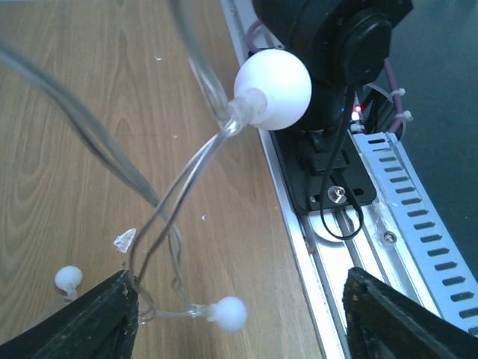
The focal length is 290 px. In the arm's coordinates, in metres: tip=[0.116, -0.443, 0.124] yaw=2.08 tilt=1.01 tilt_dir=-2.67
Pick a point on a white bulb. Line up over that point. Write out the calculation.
White bulb: at (228, 313)
Spot straight below the gripper: (230, 326)
Error right in the picture ≈ -0.002 m
Error up in the picture ≈ 0.008 m
Picture right, in the arm's axes = (cos(yaw), sin(yaw)) = (cos(2.08), sin(2.08)) = (-0.487, 0.873)
Picture up, in the arm's axes = (-sin(yaw), cos(yaw)) = (-0.873, -0.487)
Move = error right × picture right + error up × picture up = -0.002 × (-0.487, 0.873) + 0.008 × (-0.873, -0.487) = (-0.006, -0.006) m
Target = tip + move = (0.116, -0.443) + (-0.006, -0.006) = (0.110, -0.449) m
Length of the move = √((-0.006)² + (-0.006)²) = 0.008 m
Lined up already (within 0.02 m)? 0.008 < 0.02, so yes
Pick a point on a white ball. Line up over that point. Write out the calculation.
White ball: at (69, 277)
Spot straight below the gripper: (230, 326)
Error right in the picture ≈ -0.111 m
Error up in the picture ≈ 0.030 m
Picture right, in the arm's axes = (cos(yaw), sin(yaw)) = (cos(2.08), sin(2.08)) = (-0.487, 0.873)
Picture up, in the arm's axes = (-sin(yaw), cos(yaw)) = (-0.873, -0.487)
Move = error right × picture right + error up × picture up = -0.111 × (-0.487, 0.873) + 0.030 × (-0.873, -0.487) = (0.028, -0.112) m
Target = tip + move = (0.116, -0.443) + (0.028, -0.112) = (0.144, -0.555) m
Length of the move = √(0.028² + (-0.112)²) = 0.115 m
Lined up already (within 0.02 m)? 0.115 ≥ 0.02, so no
